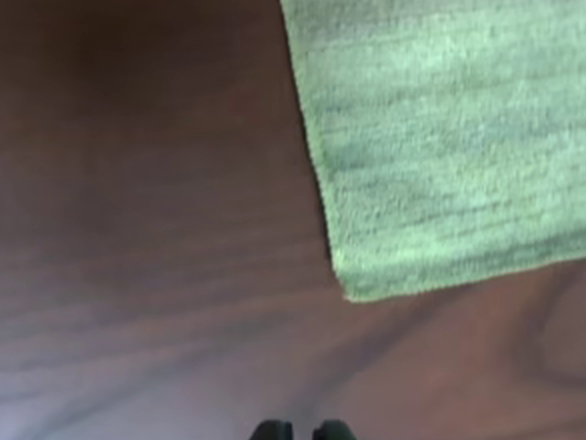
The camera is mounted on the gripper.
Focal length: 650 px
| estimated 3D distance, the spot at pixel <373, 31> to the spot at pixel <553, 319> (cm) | 13.7 |
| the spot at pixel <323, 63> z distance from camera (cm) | 23.2 |
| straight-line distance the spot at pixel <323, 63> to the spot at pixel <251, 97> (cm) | 2.9 |
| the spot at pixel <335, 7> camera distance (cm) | 23.3 |
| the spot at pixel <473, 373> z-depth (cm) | 25.4 |
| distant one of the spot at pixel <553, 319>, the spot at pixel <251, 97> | spot at pixel <553, 319> |
